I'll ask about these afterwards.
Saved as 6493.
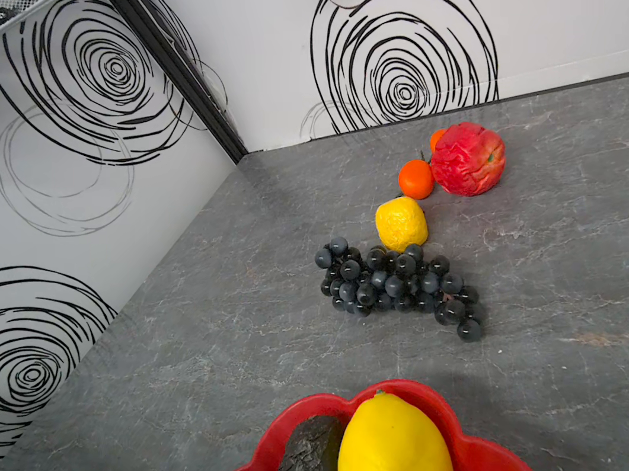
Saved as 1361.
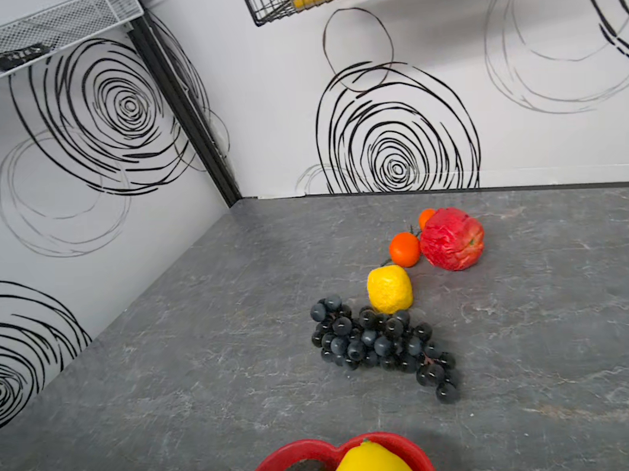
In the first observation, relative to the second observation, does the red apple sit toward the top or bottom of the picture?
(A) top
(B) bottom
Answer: A
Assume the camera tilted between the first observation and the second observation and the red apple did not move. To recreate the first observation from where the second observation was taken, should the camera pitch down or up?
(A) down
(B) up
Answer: A
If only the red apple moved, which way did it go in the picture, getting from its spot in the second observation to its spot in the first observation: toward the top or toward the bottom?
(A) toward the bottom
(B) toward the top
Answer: B
